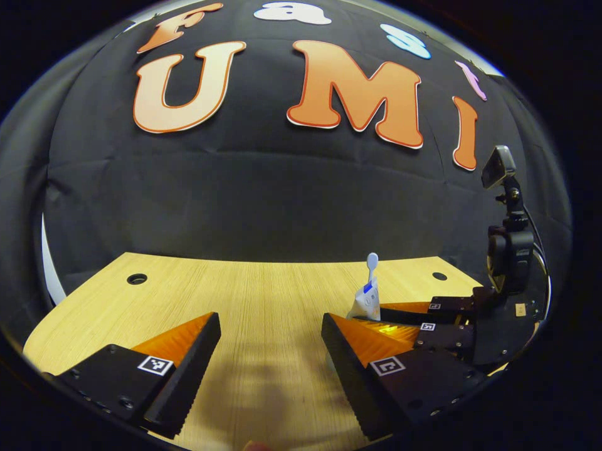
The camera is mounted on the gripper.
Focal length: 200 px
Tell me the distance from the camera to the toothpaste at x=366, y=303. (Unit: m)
0.190 m

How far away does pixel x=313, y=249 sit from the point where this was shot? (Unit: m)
0.550 m

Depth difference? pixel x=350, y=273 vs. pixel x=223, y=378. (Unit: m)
0.354 m

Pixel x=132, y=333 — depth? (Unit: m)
0.198 m

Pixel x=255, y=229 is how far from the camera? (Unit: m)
0.494 m

